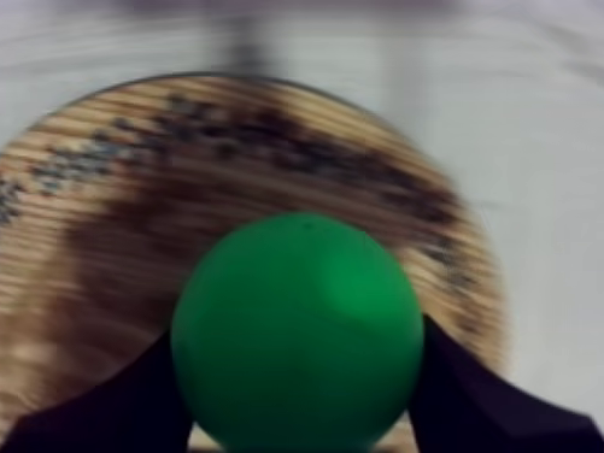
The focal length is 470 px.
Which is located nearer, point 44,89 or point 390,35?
point 44,89

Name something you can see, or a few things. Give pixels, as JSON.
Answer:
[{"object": "pear", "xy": [299, 333]}]

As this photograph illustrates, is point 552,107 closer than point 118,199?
No

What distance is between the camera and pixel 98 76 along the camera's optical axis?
168 mm

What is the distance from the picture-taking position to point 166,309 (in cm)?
19.7

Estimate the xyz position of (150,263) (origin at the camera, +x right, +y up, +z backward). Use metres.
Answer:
(-0.064, -0.015, -0.190)

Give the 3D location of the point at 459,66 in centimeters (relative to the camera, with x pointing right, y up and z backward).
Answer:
(7.2, 7.4, -19.8)

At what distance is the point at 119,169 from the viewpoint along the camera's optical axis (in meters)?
0.175

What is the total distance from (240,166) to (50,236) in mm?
86

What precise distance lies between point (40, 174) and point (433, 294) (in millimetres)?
182

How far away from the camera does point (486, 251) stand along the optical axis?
0.212 metres

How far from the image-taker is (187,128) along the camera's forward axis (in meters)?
0.176

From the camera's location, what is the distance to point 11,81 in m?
0.160

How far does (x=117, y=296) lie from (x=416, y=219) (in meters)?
0.135

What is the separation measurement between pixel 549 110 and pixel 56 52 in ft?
0.763

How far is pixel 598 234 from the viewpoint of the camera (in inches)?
9.30

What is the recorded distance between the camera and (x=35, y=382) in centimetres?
18.9
